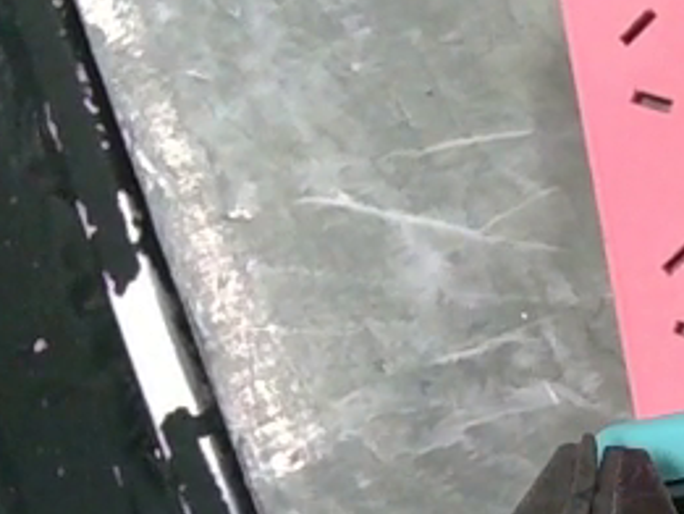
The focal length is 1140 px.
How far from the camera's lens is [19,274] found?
10.07 inches

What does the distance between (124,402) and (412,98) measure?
0.085 meters

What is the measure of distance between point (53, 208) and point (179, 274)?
0.029 m

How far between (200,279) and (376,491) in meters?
0.056

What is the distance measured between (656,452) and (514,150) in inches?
4.06

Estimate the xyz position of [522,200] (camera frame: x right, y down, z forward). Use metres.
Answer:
(0.037, -0.012, 0.233)

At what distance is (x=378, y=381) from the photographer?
0.773ft

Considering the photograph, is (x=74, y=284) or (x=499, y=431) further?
(x=74, y=284)

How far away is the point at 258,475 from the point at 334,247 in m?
0.048

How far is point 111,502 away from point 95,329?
35mm

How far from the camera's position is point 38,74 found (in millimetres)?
261

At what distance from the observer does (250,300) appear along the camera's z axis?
245mm

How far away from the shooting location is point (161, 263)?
0.821 ft

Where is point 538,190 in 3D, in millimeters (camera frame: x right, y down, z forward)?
(40, -14, 233)

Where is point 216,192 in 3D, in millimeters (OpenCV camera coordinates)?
(-24, -13, 250)

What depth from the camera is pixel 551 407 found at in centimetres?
22.6

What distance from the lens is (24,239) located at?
257 mm

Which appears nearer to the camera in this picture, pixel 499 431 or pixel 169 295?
pixel 499 431

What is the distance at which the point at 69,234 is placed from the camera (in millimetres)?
255

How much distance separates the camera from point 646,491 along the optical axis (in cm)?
11.8
